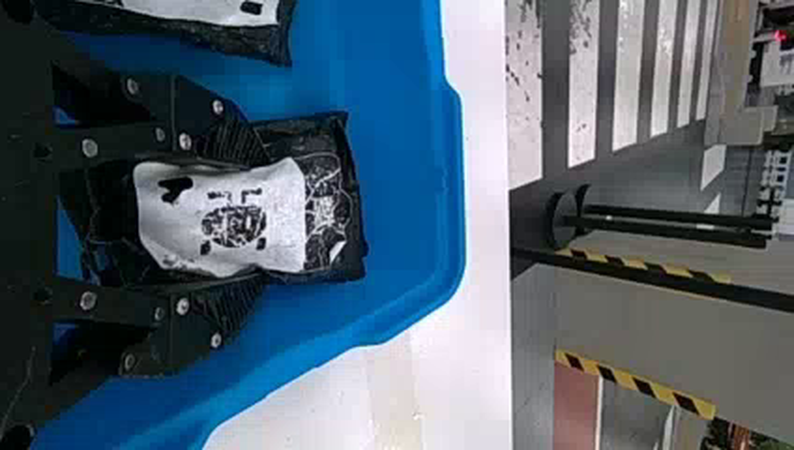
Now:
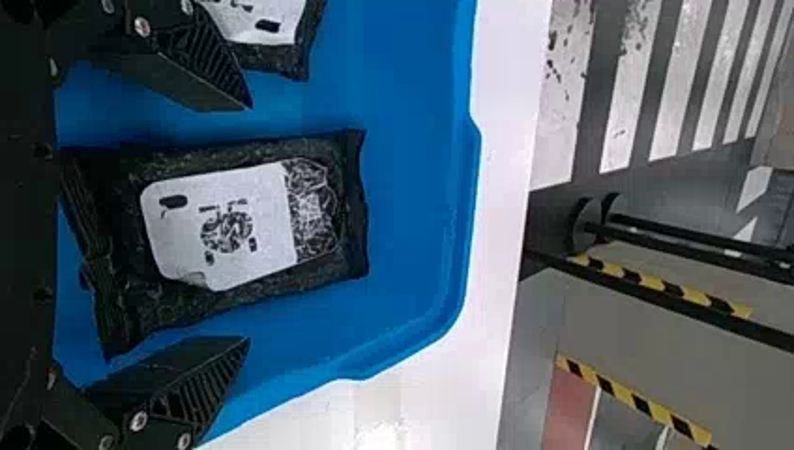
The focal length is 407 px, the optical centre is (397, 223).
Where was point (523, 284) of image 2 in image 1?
[514, 282]
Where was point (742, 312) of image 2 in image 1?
[723, 278]
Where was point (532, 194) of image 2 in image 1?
[508, 194]
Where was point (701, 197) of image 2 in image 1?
[666, 180]
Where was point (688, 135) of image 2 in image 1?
[644, 123]
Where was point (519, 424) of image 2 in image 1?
[529, 427]
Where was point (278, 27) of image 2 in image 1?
[260, 8]
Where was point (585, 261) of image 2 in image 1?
[568, 253]
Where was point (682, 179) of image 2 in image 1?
[646, 164]
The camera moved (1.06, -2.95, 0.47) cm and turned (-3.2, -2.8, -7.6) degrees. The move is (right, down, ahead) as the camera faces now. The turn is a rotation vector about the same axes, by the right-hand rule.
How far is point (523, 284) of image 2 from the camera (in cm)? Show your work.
Match in image 1: (514, 282)
Lens distortion: small
Corrected for the turn = (514, 282) rotated by (3.2, 2.8, 7.6) degrees = (527, 276)
Parallax in y = 276 - 284 = -8 px, too small to triangulate
Estimated depth ~ 202.4 cm
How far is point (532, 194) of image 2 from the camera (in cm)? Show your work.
Match in image 1: (508, 194)
Lens distortion: small
Corrected for the turn = (508, 194) rotated by (3.2, 2.8, 7.6) degrees = (535, 187)
Parallax in y = 187 - 194 = -7 px, too small to triangulate
Estimated depth ~ 185.8 cm
